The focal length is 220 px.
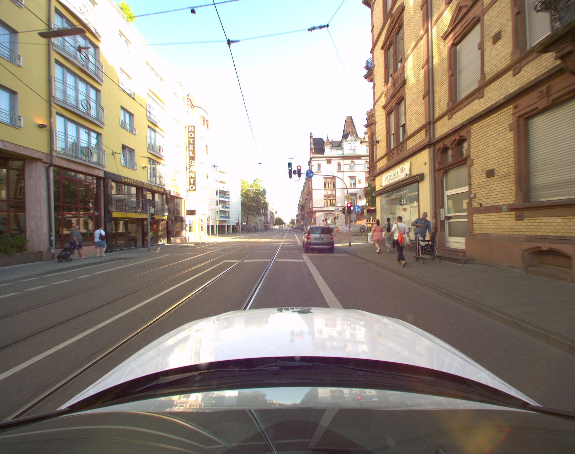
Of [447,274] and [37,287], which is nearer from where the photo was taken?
[447,274]

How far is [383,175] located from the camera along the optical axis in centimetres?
1310

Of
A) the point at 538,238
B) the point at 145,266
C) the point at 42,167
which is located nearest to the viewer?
the point at 538,238

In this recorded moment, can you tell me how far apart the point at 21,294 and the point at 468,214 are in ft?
44.5

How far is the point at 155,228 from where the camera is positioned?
2439 cm

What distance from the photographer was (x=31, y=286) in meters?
6.85

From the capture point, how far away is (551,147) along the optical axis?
5.00 meters

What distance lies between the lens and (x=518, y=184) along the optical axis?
5.58 metres

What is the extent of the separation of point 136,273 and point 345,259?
28.5 ft

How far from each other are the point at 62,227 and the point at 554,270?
19.4 m

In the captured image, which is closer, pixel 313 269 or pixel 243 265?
pixel 313 269

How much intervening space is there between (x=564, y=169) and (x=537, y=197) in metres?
0.78

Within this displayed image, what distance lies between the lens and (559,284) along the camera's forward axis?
451 centimetres

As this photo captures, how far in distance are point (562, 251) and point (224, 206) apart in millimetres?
61078

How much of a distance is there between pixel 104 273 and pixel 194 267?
3534 mm

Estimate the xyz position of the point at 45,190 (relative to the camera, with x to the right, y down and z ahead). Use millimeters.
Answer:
(-12177, -1709, 10665)

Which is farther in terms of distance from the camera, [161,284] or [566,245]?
[161,284]

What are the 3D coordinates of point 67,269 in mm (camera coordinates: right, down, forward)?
(-9822, 1884, 9412)

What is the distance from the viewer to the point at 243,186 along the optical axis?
7020cm

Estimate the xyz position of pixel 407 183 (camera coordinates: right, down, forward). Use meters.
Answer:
(5.47, -1.98, 10.13)

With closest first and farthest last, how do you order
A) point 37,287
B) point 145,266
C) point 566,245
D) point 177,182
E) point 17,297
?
point 566,245, point 17,297, point 37,287, point 145,266, point 177,182

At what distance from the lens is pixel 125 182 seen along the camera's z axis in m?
15.6

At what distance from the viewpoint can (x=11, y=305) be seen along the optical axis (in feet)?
16.4
